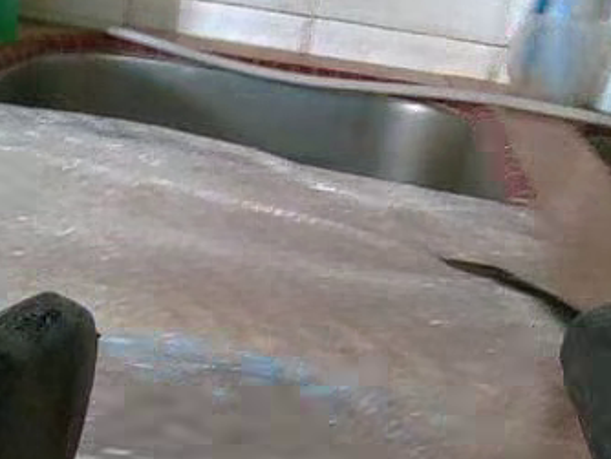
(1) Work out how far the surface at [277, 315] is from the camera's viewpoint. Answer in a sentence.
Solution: It's 25.5cm away.
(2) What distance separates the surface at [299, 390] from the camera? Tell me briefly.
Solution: Roughly 24.0cm from the viewpoint.
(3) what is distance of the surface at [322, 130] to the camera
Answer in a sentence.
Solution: It's roughly 71.7cm from the lens.
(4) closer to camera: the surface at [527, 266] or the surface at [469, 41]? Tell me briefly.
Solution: Closer: the surface at [527, 266]
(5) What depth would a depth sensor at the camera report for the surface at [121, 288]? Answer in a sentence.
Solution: I'd say 25.5cm.
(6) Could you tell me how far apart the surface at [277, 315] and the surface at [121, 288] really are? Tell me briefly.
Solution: 5.5cm or so.
